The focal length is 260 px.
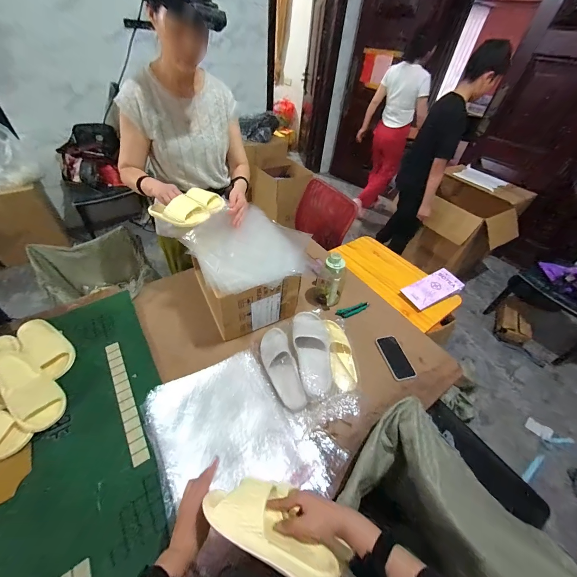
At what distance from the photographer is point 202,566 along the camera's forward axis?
50.0 centimetres

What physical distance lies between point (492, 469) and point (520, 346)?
3.367 ft

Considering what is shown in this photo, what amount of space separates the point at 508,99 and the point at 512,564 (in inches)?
99.96

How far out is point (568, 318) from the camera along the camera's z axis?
1627 mm

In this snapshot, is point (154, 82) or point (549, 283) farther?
point (549, 283)

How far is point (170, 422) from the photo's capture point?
2.211 ft

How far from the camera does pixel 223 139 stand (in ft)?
3.233

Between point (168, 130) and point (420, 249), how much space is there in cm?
169.5

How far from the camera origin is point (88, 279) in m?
1.279

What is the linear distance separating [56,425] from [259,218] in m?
0.854

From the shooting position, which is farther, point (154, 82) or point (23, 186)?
point (23, 186)

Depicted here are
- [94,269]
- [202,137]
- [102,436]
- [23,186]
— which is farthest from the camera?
[23,186]

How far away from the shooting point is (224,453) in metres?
0.652

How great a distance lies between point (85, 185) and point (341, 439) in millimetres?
2227

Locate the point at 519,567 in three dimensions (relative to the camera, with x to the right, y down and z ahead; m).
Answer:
(0.447, 0.540, 0.506)

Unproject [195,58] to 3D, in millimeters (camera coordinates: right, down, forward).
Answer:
(-279, -687, 779)

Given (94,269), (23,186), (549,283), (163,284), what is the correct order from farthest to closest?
(23,186)
(549,283)
(94,269)
(163,284)

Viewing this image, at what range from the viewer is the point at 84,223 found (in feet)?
6.682

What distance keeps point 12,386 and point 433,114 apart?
2.142 meters

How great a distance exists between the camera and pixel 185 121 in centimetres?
89.6

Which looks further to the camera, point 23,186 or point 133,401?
point 23,186

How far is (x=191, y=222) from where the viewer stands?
81.6 cm

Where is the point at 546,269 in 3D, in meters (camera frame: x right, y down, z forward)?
(1.464, -0.109, 1.481)
